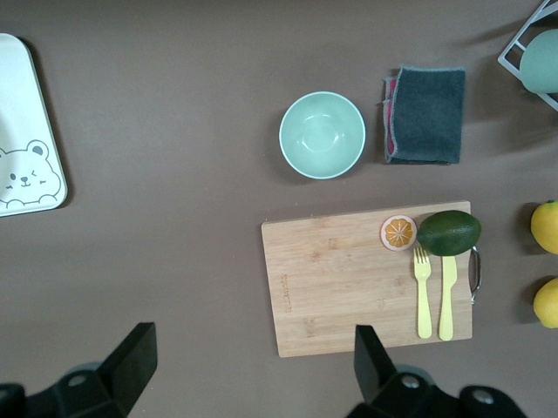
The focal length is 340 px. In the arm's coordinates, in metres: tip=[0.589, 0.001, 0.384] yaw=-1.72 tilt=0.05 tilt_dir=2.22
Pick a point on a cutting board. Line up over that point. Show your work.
Cutting board: pixel (334, 278)
Spot straight below the gripper: (281, 210)
Gap right in the picture: about 0.085 m
Gap up in the picture: about -0.112 m
Picture right, in the arm's axes = (cos(yaw), sin(yaw)) = (cos(-1.72), sin(-1.72)) = (-0.149, -0.989)
Picture up, in the arm's axes = (-sin(yaw), cos(yaw)) = (0.989, -0.149)
Move = gap right * picture right + gap up * picture up = 0.085 * (-0.149, -0.989) + (-0.112) * (0.989, -0.149) = (-0.123, -0.067) m
Target = tip + move = (0.589, 0.001) + (-0.123, -0.067) = (0.466, -0.066) m
Length of the move = sqrt((-0.123)^2 + (-0.067)^2) = 0.140 m
Lined up to begin with (within 0.02 m)? 0.140 >= 0.02, so no
